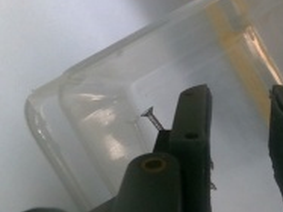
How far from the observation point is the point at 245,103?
1.172ft

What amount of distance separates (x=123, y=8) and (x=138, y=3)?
0.02 metres

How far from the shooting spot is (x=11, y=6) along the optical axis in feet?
1.25

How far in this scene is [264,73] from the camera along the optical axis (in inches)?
13.21

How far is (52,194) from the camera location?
387 mm

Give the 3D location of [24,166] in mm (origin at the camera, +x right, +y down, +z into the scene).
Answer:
(-121, 63, 388)

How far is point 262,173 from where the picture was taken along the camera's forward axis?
35.8cm

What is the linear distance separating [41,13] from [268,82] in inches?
10.08

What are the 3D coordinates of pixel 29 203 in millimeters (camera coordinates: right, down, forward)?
(-116, 104, 390)

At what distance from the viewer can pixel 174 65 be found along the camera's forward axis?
36.5cm

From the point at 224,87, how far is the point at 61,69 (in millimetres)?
179

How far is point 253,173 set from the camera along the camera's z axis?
0.36 metres

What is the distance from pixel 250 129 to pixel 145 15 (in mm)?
172

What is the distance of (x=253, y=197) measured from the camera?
36.1 cm
